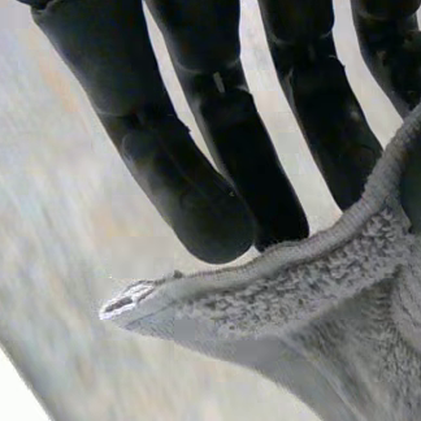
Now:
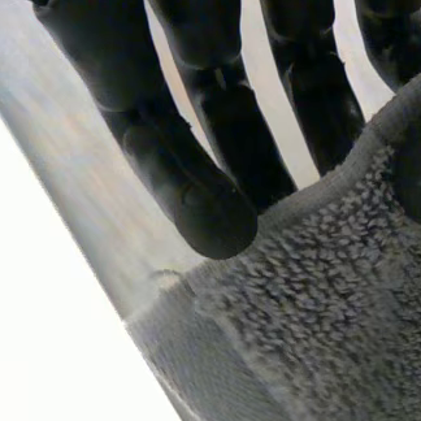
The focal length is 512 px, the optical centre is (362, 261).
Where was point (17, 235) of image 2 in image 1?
out of view
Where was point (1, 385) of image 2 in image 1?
out of view
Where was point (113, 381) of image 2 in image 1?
out of view
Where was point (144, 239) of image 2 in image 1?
[19, 245]
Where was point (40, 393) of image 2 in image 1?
out of view
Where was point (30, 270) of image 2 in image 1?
out of view
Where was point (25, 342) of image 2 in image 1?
out of view
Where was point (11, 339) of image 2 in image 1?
out of view
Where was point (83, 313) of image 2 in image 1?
out of view
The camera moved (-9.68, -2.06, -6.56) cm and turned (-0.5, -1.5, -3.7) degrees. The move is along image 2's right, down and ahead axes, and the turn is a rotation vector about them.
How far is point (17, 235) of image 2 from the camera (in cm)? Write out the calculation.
Same point in image 1: out of view, so can't triangulate
Depth by eye: about 61.5 cm
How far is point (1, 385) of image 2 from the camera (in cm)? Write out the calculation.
Same point in image 1: out of view, so can't triangulate
Depth by eye: about 57.7 cm
